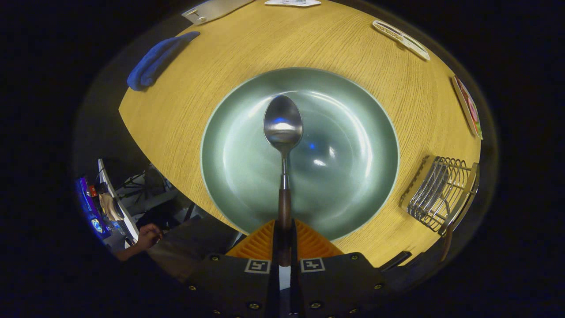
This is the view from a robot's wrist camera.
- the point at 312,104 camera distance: 14.0 cm
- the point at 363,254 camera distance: 17.1 cm
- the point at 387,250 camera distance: 16.8 cm
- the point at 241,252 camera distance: 7.9 cm
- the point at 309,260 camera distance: 6.6 cm
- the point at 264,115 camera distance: 14.0 cm
